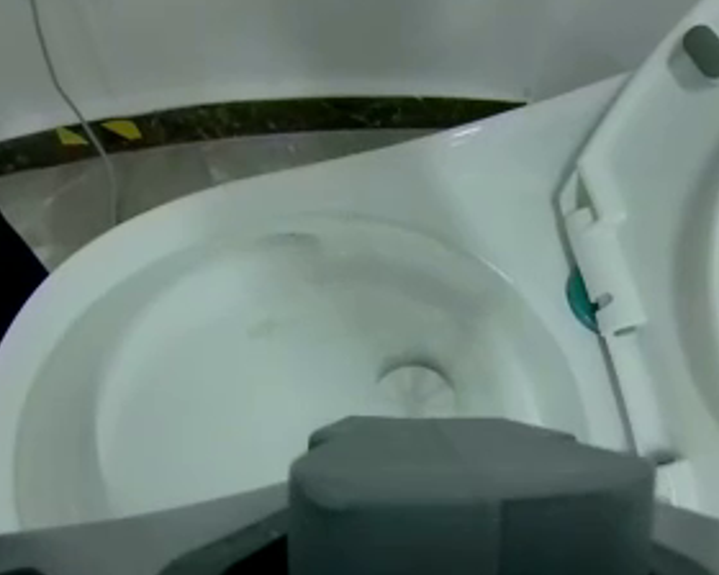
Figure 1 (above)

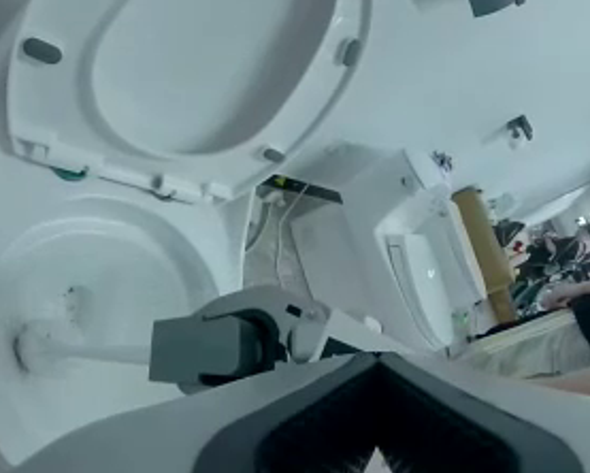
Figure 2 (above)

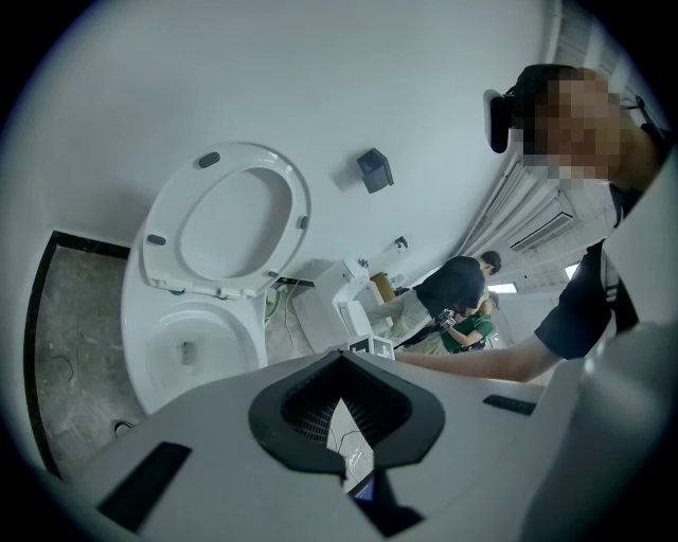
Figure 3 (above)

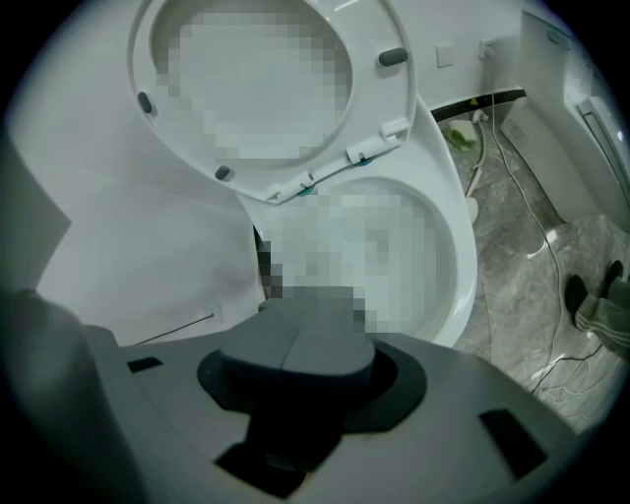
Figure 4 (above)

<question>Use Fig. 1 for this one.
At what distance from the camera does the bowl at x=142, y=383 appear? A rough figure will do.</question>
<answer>about 28 centimeters</answer>
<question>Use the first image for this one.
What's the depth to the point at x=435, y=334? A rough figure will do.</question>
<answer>about 32 centimeters</answer>
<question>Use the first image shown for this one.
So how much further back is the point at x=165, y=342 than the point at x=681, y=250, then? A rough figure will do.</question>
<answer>about 12 centimeters</answer>
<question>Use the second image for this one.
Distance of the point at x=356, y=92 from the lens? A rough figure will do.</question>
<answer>about 96 centimeters</answer>
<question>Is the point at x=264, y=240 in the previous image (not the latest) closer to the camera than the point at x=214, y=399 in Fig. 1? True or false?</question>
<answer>false</answer>
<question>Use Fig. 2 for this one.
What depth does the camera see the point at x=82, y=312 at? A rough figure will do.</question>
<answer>about 57 centimeters</answer>
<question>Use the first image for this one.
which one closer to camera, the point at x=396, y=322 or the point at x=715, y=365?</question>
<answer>the point at x=715, y=365</answer>
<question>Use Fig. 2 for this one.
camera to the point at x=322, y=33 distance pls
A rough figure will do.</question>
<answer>about 34 centimeters</answer>
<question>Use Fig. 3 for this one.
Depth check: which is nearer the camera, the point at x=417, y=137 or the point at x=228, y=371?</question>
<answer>the point at x=228, y=371</answer>
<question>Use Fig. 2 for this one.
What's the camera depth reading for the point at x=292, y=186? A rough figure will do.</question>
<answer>about 149 centimeters</answer>
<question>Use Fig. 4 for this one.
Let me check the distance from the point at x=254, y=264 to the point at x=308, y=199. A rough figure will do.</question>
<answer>about 63 centimeters</answer>
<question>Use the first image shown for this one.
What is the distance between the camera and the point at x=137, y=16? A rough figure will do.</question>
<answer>about 51 centimeters</answer>
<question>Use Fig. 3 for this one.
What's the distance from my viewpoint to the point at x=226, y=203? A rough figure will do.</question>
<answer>about 29 centimeters</answer>
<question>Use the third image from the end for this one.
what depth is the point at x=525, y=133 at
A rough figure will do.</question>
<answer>about 148 centimeters</answer>
